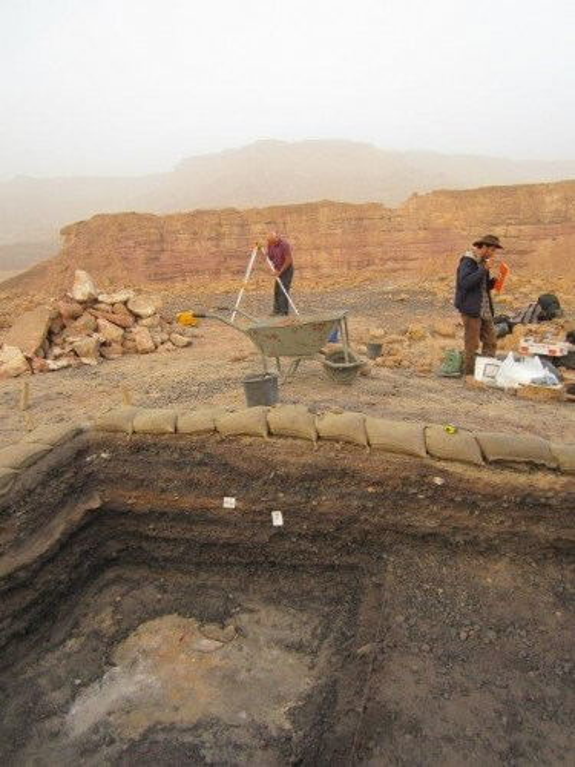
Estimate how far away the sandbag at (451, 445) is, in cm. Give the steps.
Edges: (425, 440), (480, 449)
Real size ≈ 32.9 cm
Size in the image = √((480 - 425)² + (449 - 440)²) = 56 px
Focal length ≈ 500 px
Depth = focal length × real size / size in the image = 500 × 32.9 / 56 = 293.8 cm
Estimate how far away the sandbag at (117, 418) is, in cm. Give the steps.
Edges: (93, 428), (141, 409)
Real size ≈ 36.1 cm
Size in the image = √((141 - 93)² + (428 - 409)²) = 52 px
Depth = focal length × real size / size in the image = 500 × 36.1 / 52 = 347.1 cm
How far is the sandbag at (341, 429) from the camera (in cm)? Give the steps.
Edges: (315, 422), (365, 431)
Real size ≈ 32.0 cm
Size in the image = √((365 - 315)² + (431 - 422)²) = 51 px
Depth = focal length × real size / size in the image = 500 × 32.0 / 51 = 313.7 cm
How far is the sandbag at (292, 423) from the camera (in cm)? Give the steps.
Edges: (267, 418), (315, 425)
Real size ≈ 31.0 cm
Size in the image = √((315 - 267)² + (425 - 418)²) = 49 px
Depth = focal length × real size / size in the image = 500 × 31.0 / 49 = 316.3 cm
